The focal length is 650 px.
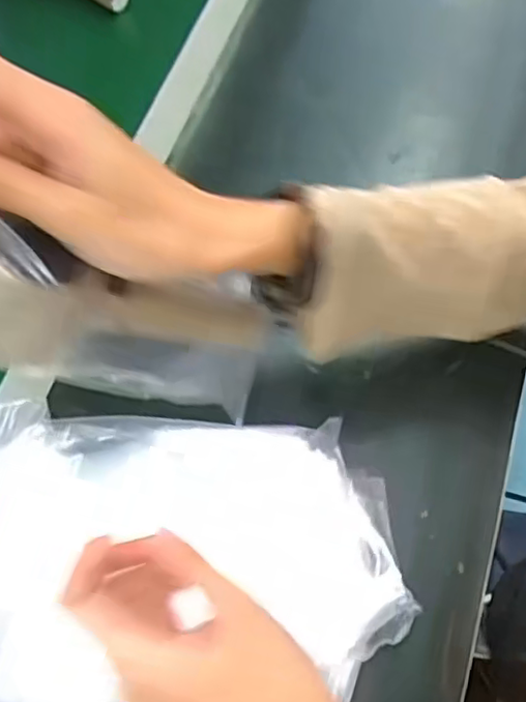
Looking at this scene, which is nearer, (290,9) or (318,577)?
(318,577)

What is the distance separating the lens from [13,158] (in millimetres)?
284

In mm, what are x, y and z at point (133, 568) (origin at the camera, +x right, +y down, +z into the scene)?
(-53, 90, 264)

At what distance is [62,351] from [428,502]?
238 millimetres

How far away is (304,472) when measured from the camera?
0.420 metres

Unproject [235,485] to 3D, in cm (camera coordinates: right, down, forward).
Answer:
(-1.7, 8.8, 41.8)

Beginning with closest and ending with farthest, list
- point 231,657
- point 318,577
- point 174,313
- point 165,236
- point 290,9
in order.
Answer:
point 231,657 < point 165,236 < point 174,313 < point 318,577 < point 290,9

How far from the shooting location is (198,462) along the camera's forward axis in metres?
0.418

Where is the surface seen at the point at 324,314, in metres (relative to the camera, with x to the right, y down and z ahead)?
(0.034, -0.019, 0.352)

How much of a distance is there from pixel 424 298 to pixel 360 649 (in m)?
0.201

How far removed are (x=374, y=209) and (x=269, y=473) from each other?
0.185 metres

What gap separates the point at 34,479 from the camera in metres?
0.400

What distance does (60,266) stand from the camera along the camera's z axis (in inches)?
11.77

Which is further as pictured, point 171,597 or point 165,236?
point 165,236

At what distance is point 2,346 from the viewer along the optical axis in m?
0.309

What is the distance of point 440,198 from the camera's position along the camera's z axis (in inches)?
13.64

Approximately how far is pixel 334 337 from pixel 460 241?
0.275 feet

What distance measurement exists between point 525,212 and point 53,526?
0.319 m

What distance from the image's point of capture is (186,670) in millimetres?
251

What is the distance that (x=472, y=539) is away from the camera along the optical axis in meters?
0.396

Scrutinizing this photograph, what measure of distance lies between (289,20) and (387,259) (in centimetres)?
36.6

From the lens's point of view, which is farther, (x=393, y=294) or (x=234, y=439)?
(x=234, y=439)

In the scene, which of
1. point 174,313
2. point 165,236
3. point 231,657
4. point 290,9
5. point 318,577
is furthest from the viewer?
point 290,9
